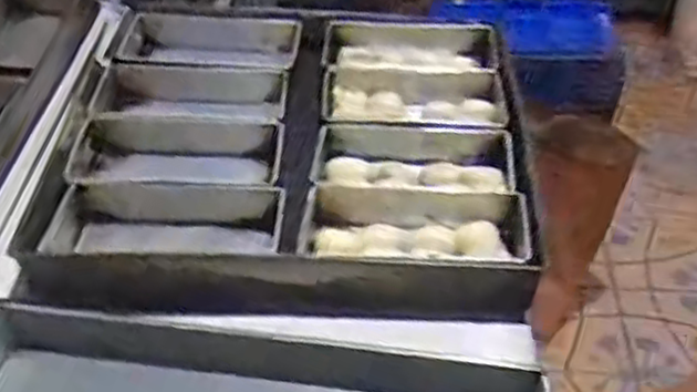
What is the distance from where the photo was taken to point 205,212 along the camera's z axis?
2.573ft

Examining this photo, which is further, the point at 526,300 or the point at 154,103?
the point at 154,103

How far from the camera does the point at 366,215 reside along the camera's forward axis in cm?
78.5

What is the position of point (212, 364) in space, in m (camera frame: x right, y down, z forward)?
(-0.113, 0.141, 0.669)

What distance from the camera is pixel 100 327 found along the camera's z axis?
2.176 feet

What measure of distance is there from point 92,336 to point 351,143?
33.3 cm

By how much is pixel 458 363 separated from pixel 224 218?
28.0 centimetres

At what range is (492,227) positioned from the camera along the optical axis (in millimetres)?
763

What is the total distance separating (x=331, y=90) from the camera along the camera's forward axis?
946 mm

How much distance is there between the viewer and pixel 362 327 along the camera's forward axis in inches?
28.29

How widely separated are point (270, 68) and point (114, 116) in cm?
18.3

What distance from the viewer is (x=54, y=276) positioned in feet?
2.31

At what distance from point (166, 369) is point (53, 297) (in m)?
0.12

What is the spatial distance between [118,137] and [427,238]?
1.165ft

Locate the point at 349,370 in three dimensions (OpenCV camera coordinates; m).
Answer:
(0.001, 0.142, 0.652)

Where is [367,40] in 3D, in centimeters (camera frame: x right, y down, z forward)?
(2.4, -19.0, 99.2)

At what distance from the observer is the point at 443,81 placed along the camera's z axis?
0.94 metres

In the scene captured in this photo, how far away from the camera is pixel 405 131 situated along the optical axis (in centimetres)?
85.9

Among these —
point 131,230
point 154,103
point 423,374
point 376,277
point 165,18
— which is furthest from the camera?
point 165,18

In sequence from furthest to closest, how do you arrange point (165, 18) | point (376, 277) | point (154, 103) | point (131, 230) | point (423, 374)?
point (165, 18) > point (154, 103) > point (131, 230) > point (376, 277) > point (423, 374)

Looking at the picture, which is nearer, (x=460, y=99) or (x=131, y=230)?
(x=131, y=230)

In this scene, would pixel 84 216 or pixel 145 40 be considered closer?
pixel 84 216

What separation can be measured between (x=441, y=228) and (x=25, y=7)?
62.5 cm
